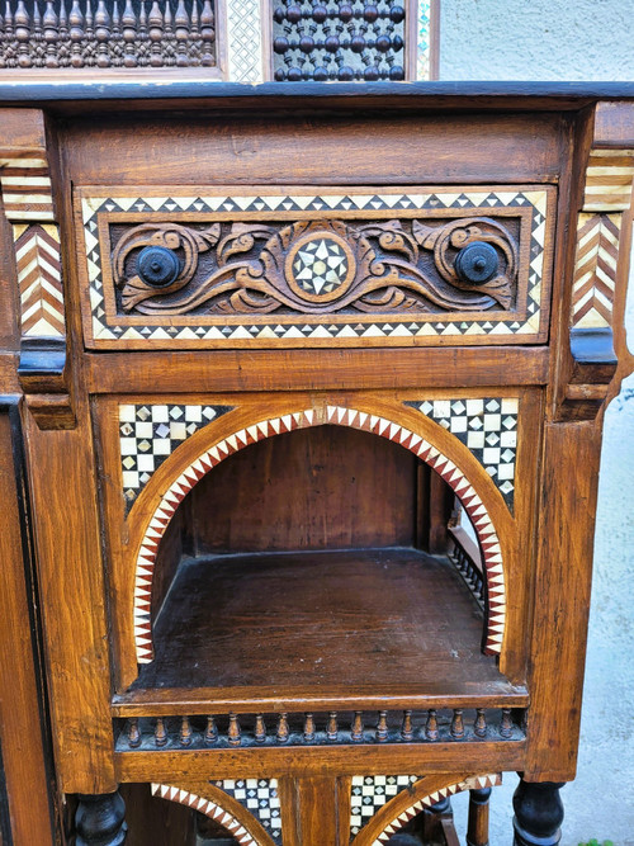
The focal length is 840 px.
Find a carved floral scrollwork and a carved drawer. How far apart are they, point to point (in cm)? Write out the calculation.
Carved floral scrollwork: at (318, 266), depth ≈ 60.2 cm
Carved drawer: at (315, 265), depth ≈ 60.2 cm
Difference across the image ≈ 0.3 cm
Depth difference = 60.2 − 60.2 = 0.0 cm
Straight-line distance = √(difference across the image² + depth difference²) = √(0.3² + 0.0²) = 0.3 cm
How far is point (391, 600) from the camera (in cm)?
81.3
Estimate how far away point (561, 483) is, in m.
0.631
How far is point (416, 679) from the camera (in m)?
0.678
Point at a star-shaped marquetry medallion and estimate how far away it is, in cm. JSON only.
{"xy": [320, 266], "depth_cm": 60.2}
